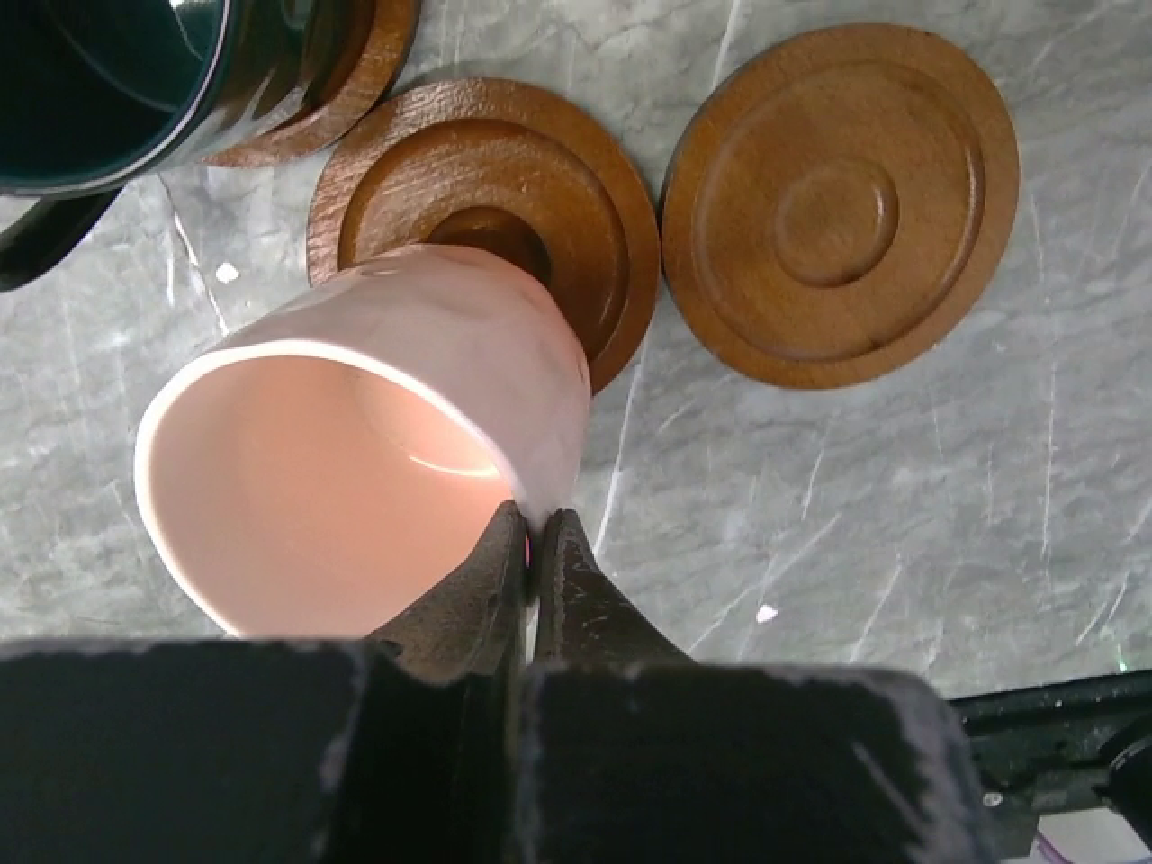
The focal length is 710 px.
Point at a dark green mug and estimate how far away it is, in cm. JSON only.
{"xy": [121, 90], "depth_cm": 18.5}
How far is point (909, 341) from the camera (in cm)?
23.2
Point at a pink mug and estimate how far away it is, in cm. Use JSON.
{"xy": [330, 458], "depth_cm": 19.1}
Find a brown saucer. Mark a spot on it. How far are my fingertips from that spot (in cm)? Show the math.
Where the fingertips would meet: at (545, 520), depth ≈ 14.9 cm
Brown saucer: at (841, 189), depth ≈ 21.4 cm
Ahead = object depth − fingertip depth = 21.4 − 14.9 = 6.5 cm
Right of the fingertips ≈ 8.8 cm
Down from the fingertips ≈ -9.3 cm
Straight-line distance = √(ahead² + right² + down²) = √(6.5² + 8.8² + (-9.3)²) = 14.4 cm
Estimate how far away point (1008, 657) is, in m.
0.316
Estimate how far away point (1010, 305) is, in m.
0.239
